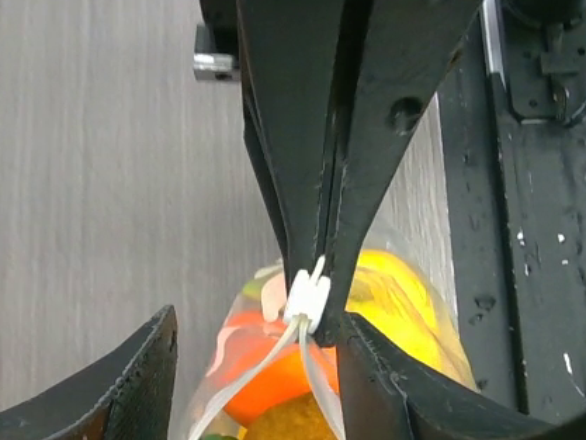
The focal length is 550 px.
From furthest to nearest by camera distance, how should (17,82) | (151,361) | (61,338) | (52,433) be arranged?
1. (17,82)
2. (61,338)
3. (151,361)
4. (52,433)

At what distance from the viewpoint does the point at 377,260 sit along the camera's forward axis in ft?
1.06

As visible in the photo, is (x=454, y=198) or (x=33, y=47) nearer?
(x=454, y=198)

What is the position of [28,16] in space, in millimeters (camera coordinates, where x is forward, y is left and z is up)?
(476, 229, 176)

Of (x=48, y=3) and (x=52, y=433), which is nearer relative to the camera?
(x=52, y=433)

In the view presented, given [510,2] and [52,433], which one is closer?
[52,433]

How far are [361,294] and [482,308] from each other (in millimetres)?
160

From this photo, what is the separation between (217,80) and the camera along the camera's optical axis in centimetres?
18.8

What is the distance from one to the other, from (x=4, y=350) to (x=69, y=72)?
23.2cm

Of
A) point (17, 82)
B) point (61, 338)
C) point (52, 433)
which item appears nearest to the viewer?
point (52, 433)

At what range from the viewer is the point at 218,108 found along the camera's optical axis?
445 mm

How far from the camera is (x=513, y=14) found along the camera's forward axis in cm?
44.2

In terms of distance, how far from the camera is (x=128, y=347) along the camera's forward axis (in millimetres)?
113

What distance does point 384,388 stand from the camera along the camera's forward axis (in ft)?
0.30

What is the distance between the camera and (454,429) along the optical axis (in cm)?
6.9

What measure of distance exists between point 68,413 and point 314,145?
85 millimetres

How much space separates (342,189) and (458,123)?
0.33 meters

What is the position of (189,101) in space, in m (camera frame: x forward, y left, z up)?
(0.448, 0.084, 0.095)

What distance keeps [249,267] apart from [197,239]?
0.151ft

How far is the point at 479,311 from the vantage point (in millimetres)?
409

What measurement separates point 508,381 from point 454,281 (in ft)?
0.26

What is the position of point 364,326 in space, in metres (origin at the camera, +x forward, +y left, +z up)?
(0.131, -0.017, -0.026)

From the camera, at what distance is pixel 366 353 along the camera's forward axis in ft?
0.36
